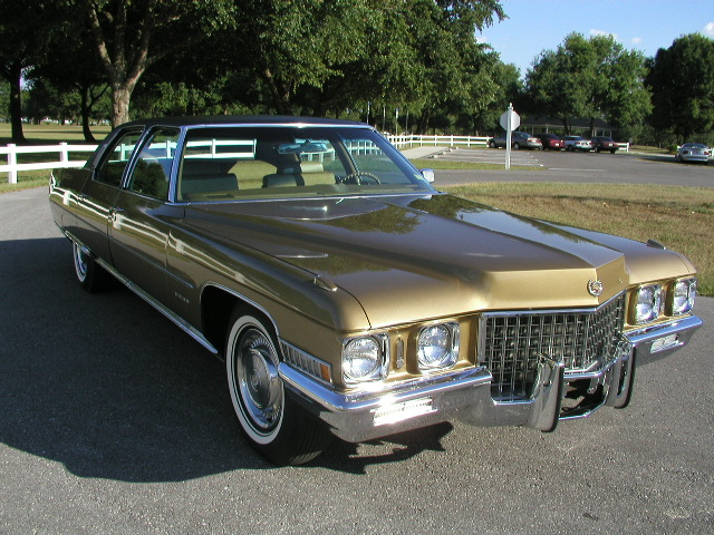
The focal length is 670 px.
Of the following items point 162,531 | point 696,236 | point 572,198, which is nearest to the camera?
point 162,531

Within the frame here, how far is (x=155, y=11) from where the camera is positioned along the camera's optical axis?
19.8m

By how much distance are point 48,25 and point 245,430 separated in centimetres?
1816

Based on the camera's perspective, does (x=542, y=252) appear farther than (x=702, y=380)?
No

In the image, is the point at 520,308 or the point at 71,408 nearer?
the point at 520,308

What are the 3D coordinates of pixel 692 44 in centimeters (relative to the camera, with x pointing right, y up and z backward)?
(3157, 2106, -6338)

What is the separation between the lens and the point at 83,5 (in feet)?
57.2

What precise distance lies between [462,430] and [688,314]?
1347mm

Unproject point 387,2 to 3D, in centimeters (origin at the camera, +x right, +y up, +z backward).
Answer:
(122, 1051, -2670)

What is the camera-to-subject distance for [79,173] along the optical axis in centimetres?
583

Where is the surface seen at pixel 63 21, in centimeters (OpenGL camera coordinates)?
(-771, 645, -1764)

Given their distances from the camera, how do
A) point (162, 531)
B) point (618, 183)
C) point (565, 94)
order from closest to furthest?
1. point (162, 531)
2. point (618, 183)
3. point (565, 94)

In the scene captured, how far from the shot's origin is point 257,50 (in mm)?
21250

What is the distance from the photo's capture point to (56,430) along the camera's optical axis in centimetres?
331

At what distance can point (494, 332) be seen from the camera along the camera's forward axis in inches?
107

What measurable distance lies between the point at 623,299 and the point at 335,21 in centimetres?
1869

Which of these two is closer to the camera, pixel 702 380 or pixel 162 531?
pixel 162 531

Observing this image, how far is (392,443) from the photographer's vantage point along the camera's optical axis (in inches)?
128

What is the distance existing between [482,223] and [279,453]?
1.57 metres

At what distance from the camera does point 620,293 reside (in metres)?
3.01

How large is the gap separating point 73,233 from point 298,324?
13.1ft

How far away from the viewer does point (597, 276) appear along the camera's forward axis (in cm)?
278

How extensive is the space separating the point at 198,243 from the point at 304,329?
1.10 metres
